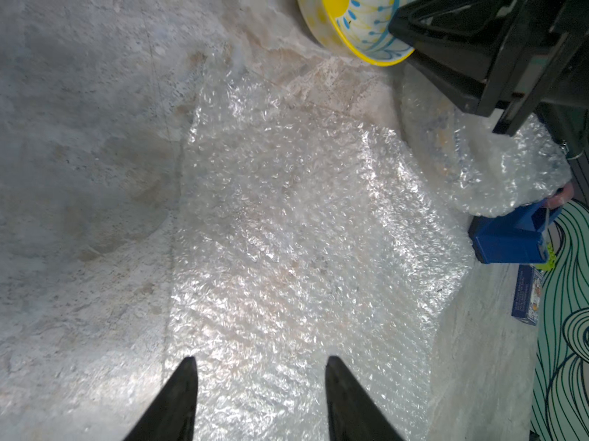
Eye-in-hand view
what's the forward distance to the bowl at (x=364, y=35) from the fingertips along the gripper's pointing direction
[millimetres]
189 millimetres ahead.
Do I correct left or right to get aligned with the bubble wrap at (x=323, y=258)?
The bubble wrap at (x=323, y=258)? right.
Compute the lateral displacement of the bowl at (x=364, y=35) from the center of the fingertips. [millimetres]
Roughly 87 millimetres right.
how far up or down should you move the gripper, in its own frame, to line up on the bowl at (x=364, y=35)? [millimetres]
Go 126 millimetres up.
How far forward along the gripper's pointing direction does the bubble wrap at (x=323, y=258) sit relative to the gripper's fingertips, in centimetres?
Around 11.1 centimetres forward.
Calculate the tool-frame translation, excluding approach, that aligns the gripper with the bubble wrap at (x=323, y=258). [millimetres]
It's 52 millimetres right and 31 millimetres down.
